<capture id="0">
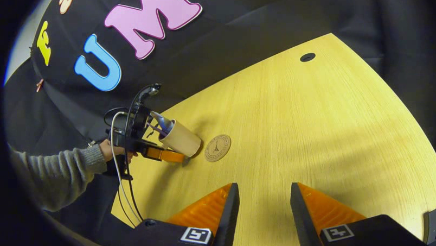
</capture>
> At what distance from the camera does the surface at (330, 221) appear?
3 inches
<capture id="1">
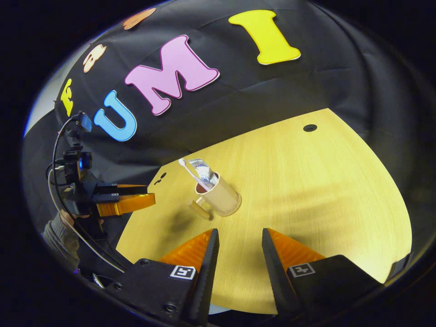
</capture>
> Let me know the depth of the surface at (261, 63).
15 inches
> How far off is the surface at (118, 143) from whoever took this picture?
32 inches
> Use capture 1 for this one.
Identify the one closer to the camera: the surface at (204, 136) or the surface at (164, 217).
The surface at (164, 217)
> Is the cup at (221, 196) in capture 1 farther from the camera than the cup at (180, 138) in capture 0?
Nope
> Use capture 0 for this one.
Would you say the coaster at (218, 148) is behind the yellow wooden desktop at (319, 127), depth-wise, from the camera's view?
Yep
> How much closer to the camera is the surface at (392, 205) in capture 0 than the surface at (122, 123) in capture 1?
22 inches
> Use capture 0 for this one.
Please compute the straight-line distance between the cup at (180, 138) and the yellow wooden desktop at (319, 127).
13 inches
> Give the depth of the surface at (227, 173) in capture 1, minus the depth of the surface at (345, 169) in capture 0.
12 inches
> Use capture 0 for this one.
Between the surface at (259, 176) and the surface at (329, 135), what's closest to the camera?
The surface at (329, 135)
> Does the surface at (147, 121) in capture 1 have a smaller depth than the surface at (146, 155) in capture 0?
Nope
